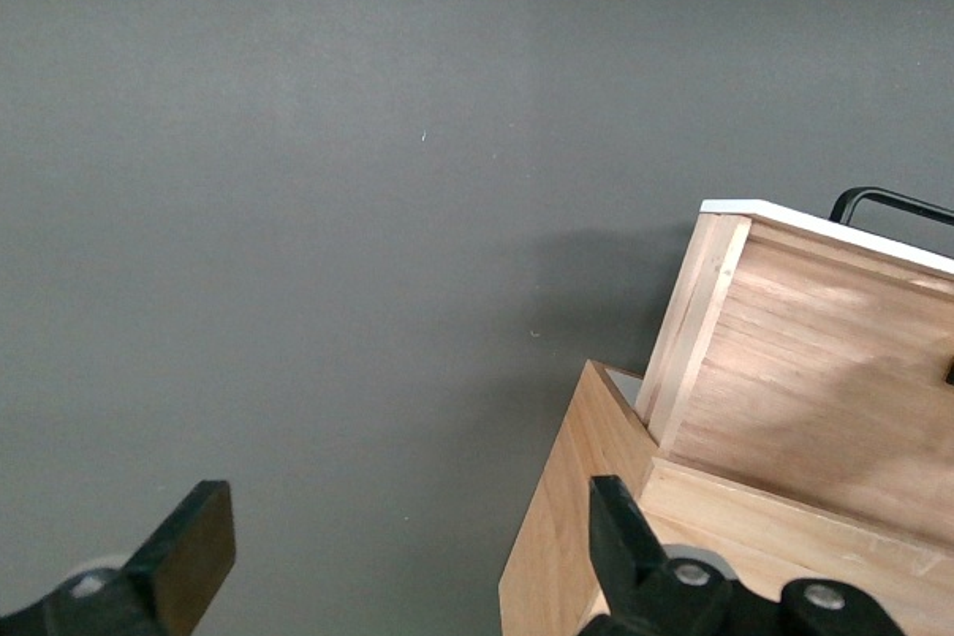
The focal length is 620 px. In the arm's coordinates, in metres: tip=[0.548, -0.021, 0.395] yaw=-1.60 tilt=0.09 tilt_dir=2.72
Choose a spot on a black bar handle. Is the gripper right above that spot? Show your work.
Black bar handle: pixel (893, 200)
Where the gripper would land: (456, 280)
Error right in the image ≈ 0.288 m
Error up in the image ≈ 0.072 m
Image right, in the arm's axes = (cos(yaw), sin(yaw)) = (cos(-1.60), sin(-1.60)) = (-0.029, -1.000)
Image up, in the arm's axes = (-sin(yaw), cos(yaw)) = (1.000, -0.029)
Move = error right · image right + error up · image up = 0.288 · (-0.029, -1.000) + 0.072 · (1.000, -0.029) = (0.064, -0.290) m
New position = tip + move = (0.548, -0.021) + (0.064, -0.290) = (0.612, -0.311) m
Length of the move = √(0.064² + (-0.290)²) = 0.297 m
Lined up (within 0.02 m)? 0.297 ≥ 0.02, so no
